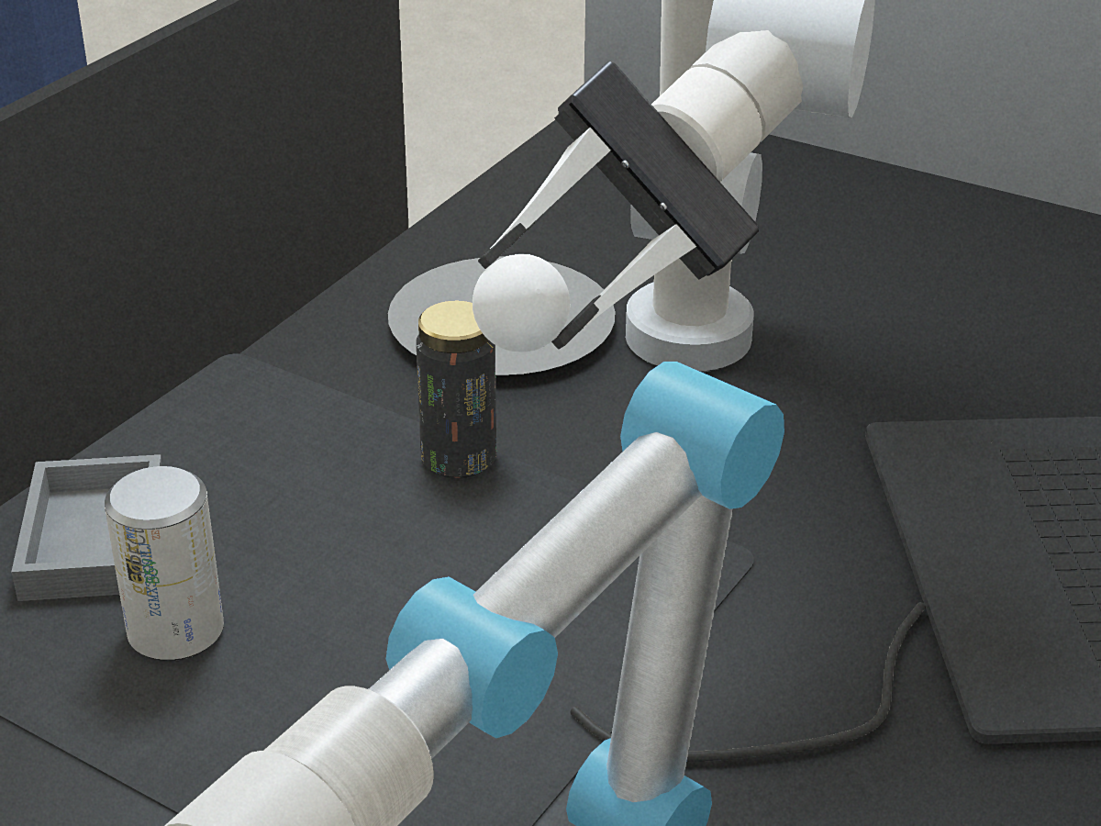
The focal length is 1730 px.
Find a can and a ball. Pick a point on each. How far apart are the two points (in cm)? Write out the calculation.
Can: at (165, 563), depth ~ 112.9 cm
Ball: at (520, 303), depth ~ 97.9 cm
Offset in the image plane ~ 28.3 cm
Depth offset = 112.9 - 97.9 = 15.0 cm
Total distance = sqrt(offset in the image plane**2 + depth offset**2) = sqrt(28.3**2 + 15.0**2) = 32.0 cm
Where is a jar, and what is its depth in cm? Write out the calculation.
Pixel: (455, 391)
Edge pixels: (454, 301), (457, 477)
Apparent size = sqrt((457 - 454)**2 + (477 - 301)**2) = 176 px
Real size ~ 13.8 cm
Distance from the camera = focal length * real size / apparent size = 1730 * 13.8 / 176 = 135.6 cm
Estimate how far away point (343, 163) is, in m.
2.061
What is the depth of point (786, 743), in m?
1.113
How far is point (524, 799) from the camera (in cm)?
108.1
